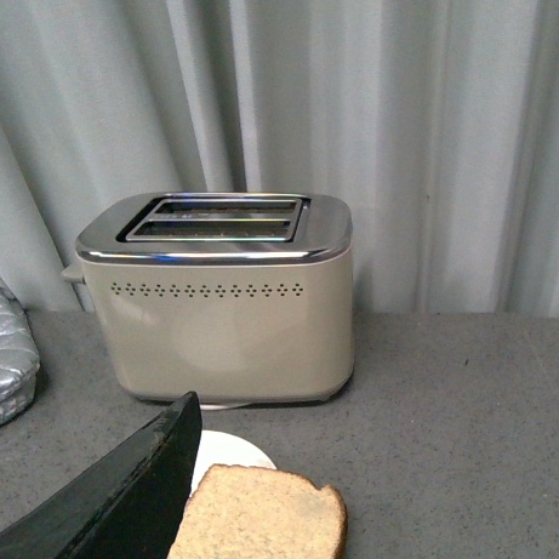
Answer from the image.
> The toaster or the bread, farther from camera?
toaster
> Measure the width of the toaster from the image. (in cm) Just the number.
23.7
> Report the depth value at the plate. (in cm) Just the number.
44.0
